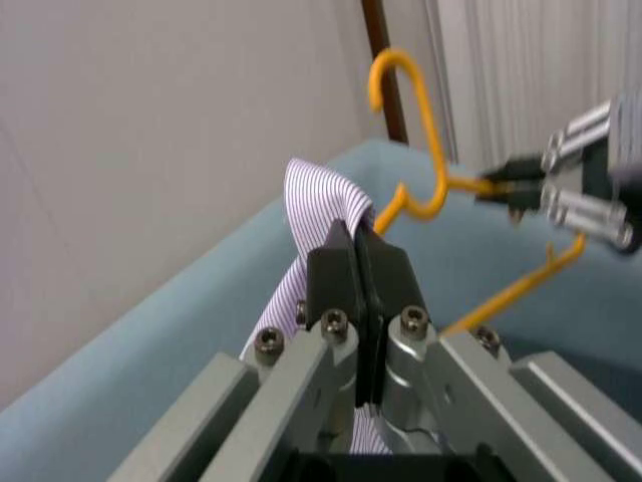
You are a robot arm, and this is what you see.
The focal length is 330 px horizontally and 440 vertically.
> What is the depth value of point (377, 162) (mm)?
~743 mm.
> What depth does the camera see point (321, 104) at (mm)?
~801 mm.
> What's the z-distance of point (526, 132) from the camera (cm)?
~91.6 cm.
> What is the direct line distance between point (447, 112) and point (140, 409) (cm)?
~101.9 cm.
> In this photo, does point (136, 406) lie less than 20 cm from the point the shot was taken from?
No.
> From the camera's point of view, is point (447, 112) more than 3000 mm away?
No.
